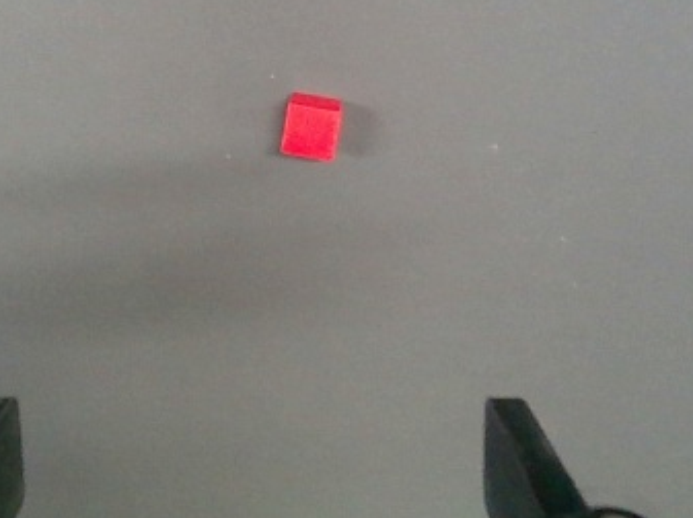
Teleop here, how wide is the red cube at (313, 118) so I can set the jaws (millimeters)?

Roughly 39 millimeters

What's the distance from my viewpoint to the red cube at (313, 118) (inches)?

Roughly 21.0 inches

